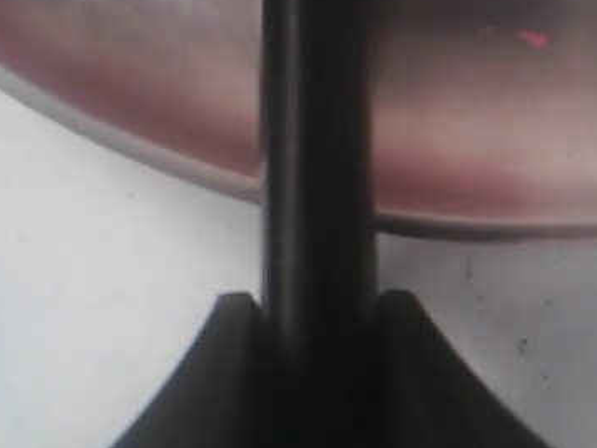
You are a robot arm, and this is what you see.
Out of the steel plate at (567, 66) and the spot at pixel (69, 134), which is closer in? The steel plate at (567, 66) is nearer.
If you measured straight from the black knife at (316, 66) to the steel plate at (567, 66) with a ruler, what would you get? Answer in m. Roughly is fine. About 0.04 metres apart.
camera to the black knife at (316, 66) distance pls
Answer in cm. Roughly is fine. 11 centimetres, roughly.
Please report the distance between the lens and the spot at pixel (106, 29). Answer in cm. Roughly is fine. The spot at pixel (106, 29) sits about 13 centimetres away.
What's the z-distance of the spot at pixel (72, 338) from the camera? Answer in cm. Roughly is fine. Somewhere near 16 centimetres.
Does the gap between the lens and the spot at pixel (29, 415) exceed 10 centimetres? yes
